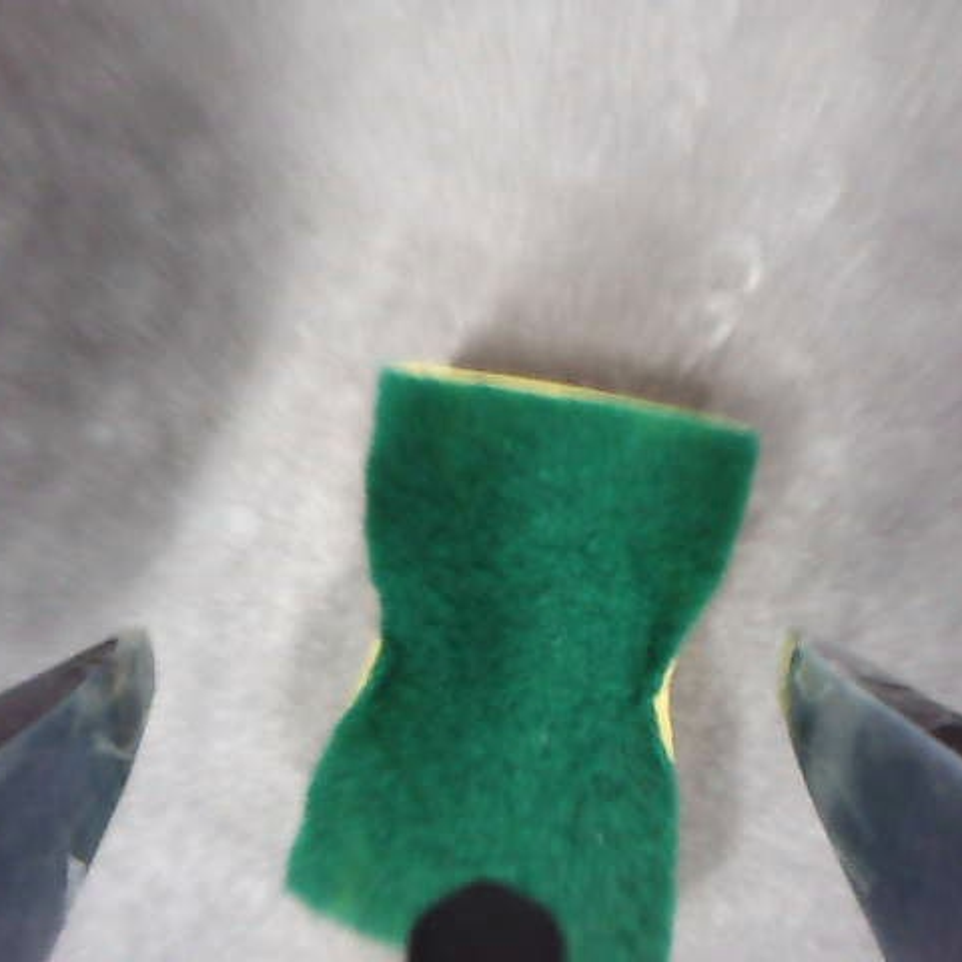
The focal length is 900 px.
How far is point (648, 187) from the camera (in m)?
0.186
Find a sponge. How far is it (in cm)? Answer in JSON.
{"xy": [550, 522], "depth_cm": 15.1}
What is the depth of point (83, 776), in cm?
9.4
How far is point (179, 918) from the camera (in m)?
0.053
